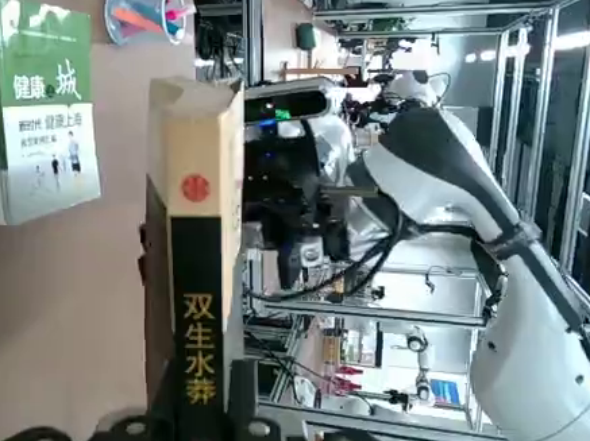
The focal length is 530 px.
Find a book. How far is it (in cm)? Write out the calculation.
Pixel: (41, 143)
Opposite edges: (31, 0), (43, 215)
Span in pixels = √((43 − 31)² + (215 − 0)²) = 215 px
Physical span ≈ 23.7 cm
Depth = focal length × physical span ÷ span in pixels = 530 × 23.7 ÷ 215 = 58.4 cm
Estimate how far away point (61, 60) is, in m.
0.623
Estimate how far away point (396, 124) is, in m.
0.457
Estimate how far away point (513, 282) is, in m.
0.463
